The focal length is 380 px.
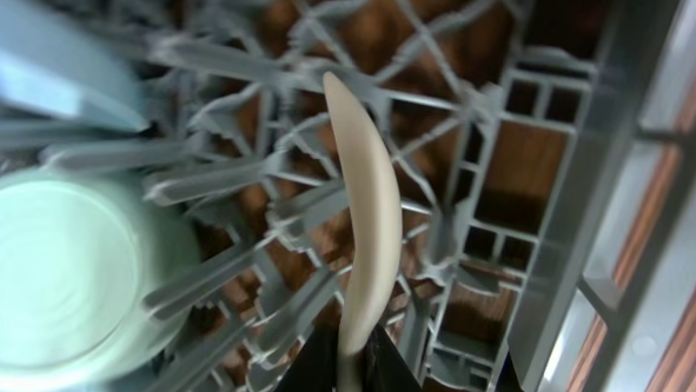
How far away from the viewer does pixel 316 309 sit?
18.7 centimetres

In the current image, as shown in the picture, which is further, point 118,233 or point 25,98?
point 25,98

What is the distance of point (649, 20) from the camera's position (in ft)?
0.45

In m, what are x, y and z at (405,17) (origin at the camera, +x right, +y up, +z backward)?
(0.028, 0.088, -0.187)

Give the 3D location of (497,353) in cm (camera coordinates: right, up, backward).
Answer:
(7.9, -8.4, -20.0)

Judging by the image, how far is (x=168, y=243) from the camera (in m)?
0.19

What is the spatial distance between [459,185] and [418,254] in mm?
43

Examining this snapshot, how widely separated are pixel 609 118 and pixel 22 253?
0.839ft

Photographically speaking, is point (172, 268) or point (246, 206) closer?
point (172, 268)

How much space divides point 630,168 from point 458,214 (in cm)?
7.5

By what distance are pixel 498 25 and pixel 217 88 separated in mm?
149

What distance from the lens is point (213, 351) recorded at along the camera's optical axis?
0.21 meters

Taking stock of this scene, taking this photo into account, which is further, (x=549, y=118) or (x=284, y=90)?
(x=284, y=90)

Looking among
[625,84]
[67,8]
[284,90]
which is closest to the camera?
[625,84]

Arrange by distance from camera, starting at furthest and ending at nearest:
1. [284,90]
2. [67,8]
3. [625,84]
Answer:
1. [67,8]
2. [284,90]
3. [625,84]

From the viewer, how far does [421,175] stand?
0.625 ft

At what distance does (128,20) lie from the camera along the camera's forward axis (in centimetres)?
22.1

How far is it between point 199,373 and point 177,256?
0.07m

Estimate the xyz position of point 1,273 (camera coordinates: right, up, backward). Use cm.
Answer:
(-14.7, -3.3, -16.1)

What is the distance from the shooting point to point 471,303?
20.6 cm

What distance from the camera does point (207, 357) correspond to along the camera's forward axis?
208mm

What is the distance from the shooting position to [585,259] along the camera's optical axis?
133 millimetres

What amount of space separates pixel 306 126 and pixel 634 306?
0.488 ft
